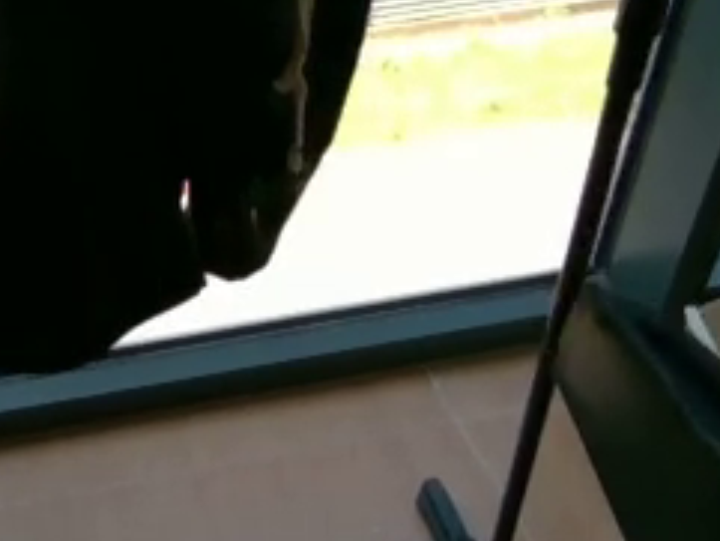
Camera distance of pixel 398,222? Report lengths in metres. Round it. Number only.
1.65
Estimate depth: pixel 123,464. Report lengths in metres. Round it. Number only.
1.39
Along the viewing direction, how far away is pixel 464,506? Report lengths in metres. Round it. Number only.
1.42
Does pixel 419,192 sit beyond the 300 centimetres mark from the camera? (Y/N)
N.
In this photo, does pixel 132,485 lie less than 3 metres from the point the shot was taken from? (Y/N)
Y.
